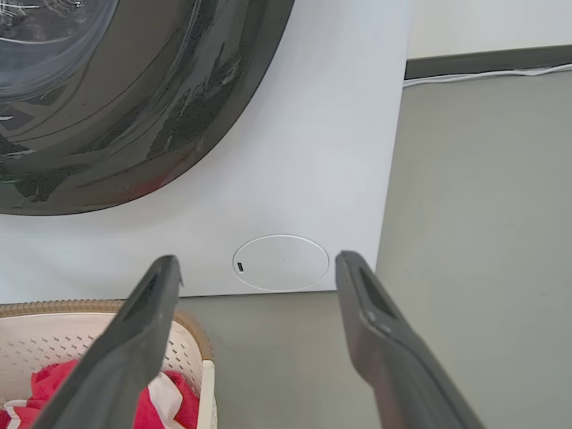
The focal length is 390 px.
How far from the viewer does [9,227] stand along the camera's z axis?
0.429 m

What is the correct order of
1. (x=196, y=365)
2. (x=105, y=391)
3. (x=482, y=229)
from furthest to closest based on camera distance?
(x=482, y=229), (x=196, y=365), (x=105, y=391)

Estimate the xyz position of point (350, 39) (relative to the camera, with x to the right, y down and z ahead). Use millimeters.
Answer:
(45, -126, 289)

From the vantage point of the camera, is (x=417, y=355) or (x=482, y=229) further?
(x=482, y=229)

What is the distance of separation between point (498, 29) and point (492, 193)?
1.520 feet

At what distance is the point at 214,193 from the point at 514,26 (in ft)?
2.950

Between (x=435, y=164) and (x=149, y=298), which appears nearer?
(x=149, y=298)

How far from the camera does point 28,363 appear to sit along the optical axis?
41.9cm

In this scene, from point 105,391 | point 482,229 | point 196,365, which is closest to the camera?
point 105,391

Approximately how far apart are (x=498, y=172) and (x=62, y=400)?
2.693ft

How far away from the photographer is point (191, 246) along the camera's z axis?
45.9 centimetres

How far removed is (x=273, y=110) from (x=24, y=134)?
0.704 ft

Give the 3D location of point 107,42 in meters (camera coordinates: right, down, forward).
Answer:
(-0.126, -0.121, 0.265)

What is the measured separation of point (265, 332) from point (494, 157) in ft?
1.872

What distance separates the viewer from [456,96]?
95.2cm

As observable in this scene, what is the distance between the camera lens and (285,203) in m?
0.411

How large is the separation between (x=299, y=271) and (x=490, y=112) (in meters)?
0.658

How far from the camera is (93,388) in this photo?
0.207ft

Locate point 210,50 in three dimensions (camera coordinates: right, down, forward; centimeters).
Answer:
(-5.0, -10.7, 25.2)

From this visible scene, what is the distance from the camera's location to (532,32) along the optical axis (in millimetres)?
946

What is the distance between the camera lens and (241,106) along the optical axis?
274mm

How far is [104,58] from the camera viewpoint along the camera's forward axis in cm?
27.3

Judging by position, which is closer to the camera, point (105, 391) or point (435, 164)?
point (105, 391)
